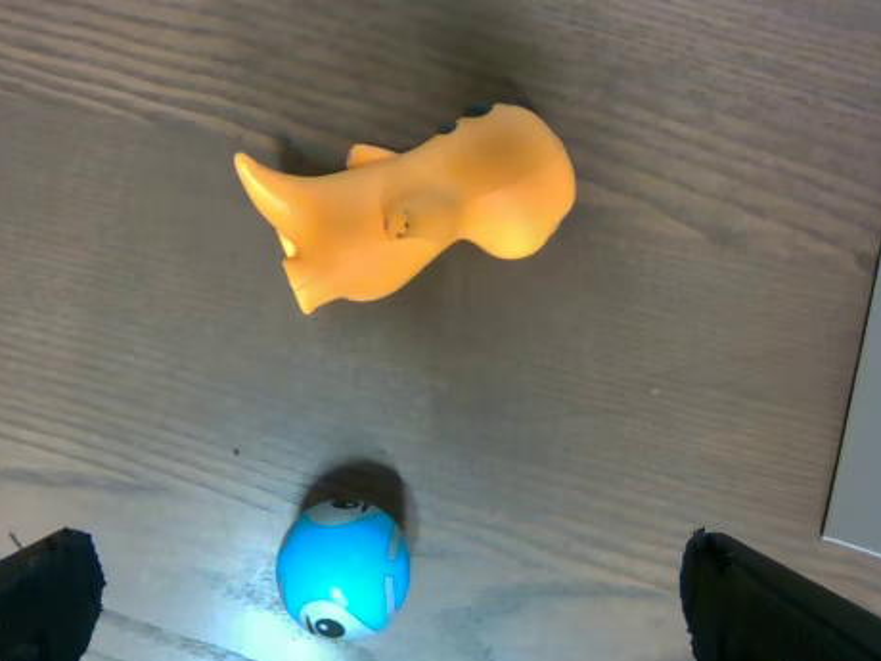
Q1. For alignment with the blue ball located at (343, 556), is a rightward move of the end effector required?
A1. no

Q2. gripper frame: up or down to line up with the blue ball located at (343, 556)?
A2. down

